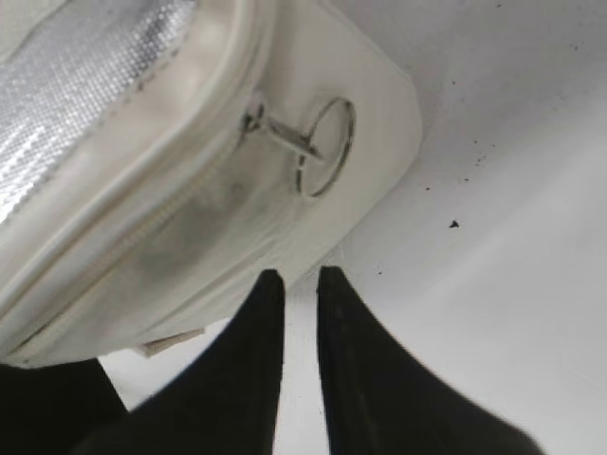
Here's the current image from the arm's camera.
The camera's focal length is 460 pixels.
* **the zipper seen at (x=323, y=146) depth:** 125 mm.
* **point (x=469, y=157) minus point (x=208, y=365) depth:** 112 mm.
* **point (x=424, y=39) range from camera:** 200 mm.
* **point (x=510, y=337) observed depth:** 178 mm.
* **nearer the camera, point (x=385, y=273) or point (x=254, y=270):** Point (x=254, y=270).
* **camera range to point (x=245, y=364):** 77 mm.
